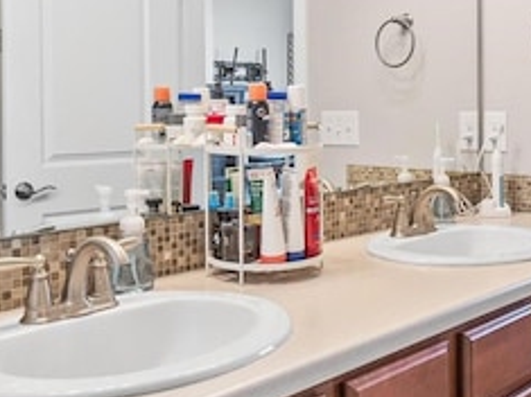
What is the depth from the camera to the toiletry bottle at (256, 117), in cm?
156.2
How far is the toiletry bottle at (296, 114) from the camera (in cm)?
160.9
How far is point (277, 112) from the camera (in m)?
1.573
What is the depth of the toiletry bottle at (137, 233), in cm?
135.8
